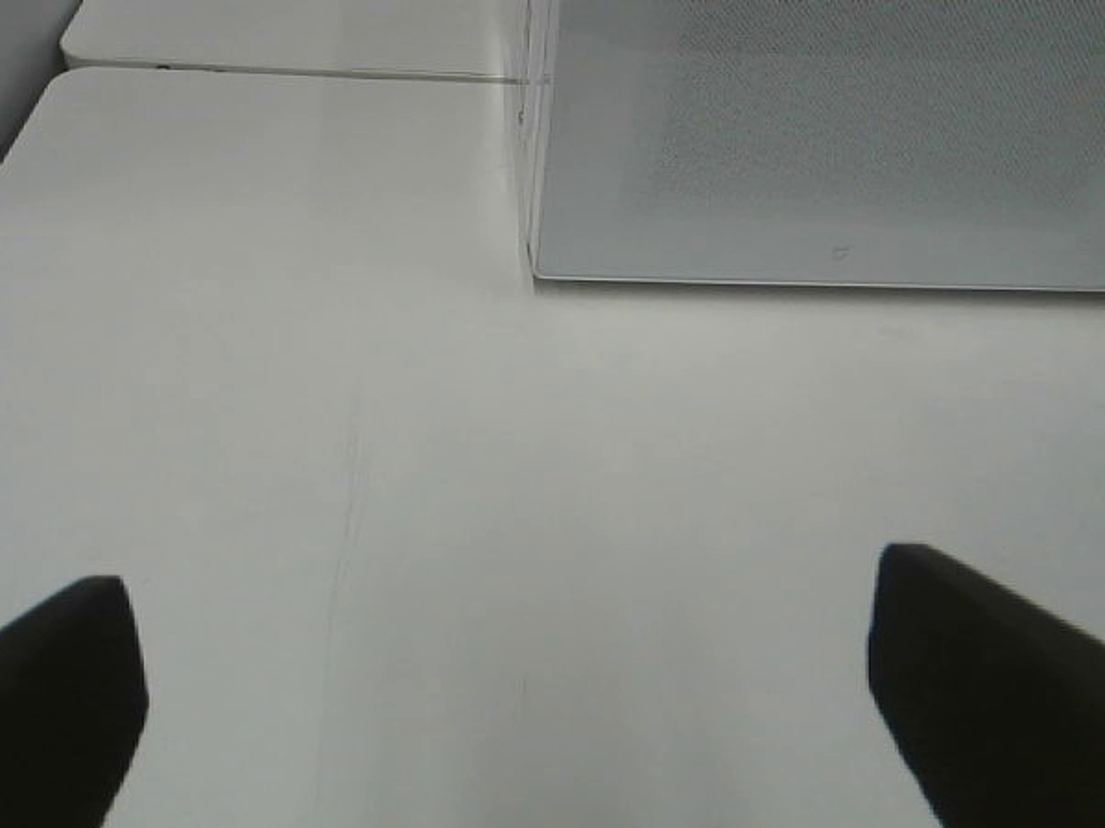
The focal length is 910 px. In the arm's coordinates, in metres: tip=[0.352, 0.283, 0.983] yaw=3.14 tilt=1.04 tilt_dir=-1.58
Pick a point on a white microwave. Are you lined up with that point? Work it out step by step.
White microwave: at (803, 142)
Spot straight below the gripper: below the image
Offset right in the image ≈ 0.153 m
Offset up in the image ≈ 0.337 m
Image right, in the arm's axes = (cos(yaw), sin(yaw)) = (cos(3.14), sin(3.14)) = (-1.000, 0.002)
Image up, in the arm's axes = (-sin(yaw), cos(yaw)) = (-0.002, -1.000)
Move = offset right × image right + offset up × image up = 0.153 × (-1.000, 0.002) + 0.337 × (-0.002, -1.000) = (-0.154, -0.337) m
New position = tip + move = (0.352, 0.283) + (-0.154, -0.337) = (0.198, -0.054) m
Distance to move = √((-0.154)² + (-0.337)²) = 0.371 m
Lined up (within 0.02 m)? 0.371 ≥ 0.02, so no
